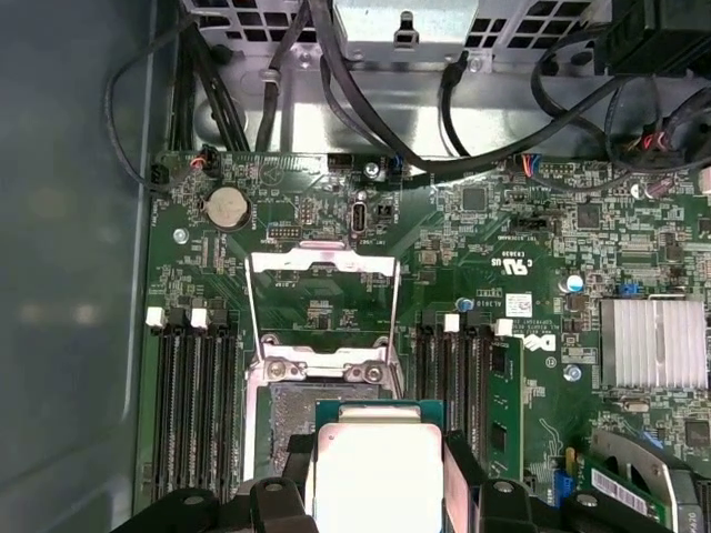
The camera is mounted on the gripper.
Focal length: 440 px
Can you tell how far the spot at (459,395) is from the camera?
Answer: 20.9 cm.
closer one? the spot at (367,167) / the spot at (42,300)
Answer: The spot at (42,300).
How far does the spot at (240,280) lie from the point of view of this shot?
Answer: 21.8 cm.
How far is the spot at (179,424) from me, looking through this camera?
Answer: 20.9 cm.
What is the depth value of the spot at (550,52)?
Answer: 22.1 cm.
